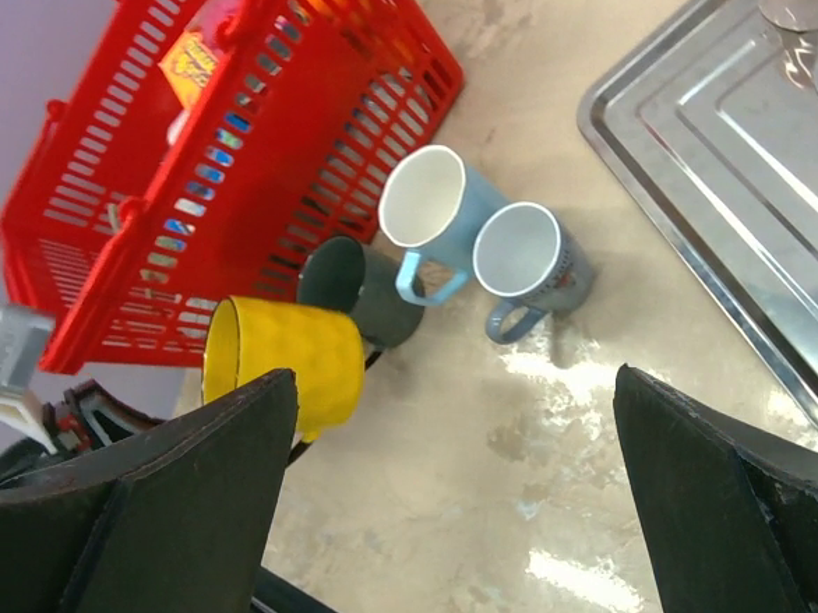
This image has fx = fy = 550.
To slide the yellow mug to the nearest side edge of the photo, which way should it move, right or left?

left

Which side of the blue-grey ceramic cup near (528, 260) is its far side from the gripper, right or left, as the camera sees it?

right

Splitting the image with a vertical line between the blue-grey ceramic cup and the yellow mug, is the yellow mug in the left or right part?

left

